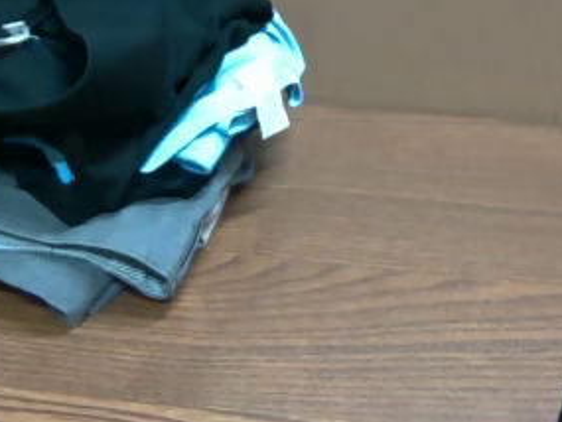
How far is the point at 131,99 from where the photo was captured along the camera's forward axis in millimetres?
326

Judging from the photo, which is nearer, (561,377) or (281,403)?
(281,403)

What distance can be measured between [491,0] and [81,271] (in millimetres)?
429

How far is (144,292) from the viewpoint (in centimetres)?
35.1

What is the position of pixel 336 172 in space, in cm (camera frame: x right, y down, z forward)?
(4.3, -3.1, 50.8)

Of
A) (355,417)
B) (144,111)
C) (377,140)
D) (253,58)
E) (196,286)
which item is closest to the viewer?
(355,417)

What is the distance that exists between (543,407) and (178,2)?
290 mm

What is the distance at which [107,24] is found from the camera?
32.2 centimetres

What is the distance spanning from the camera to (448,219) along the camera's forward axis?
1.524 feet

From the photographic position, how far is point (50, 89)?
0.306 meters

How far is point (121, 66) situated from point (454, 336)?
0.758 ft

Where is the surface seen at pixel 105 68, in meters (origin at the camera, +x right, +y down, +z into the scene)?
(-0.085, -0.069, 0.303)

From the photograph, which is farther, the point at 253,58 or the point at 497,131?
the point at 497,131

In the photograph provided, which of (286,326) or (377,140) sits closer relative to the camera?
(286,326)

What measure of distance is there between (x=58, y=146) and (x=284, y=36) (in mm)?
210

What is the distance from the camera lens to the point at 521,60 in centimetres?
59.4

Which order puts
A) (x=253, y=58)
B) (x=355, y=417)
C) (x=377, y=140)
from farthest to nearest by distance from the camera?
(x=377, y=140)
(x=253, y=58)
(x=355, y=417)

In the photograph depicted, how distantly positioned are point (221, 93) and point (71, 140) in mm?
95

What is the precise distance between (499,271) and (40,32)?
310 mm

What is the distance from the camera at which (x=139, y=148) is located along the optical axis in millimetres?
346

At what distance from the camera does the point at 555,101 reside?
2.024 feet

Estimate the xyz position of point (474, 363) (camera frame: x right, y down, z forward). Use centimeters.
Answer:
(10.2, 8.0, 34.6)

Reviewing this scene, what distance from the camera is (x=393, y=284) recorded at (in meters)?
0.396
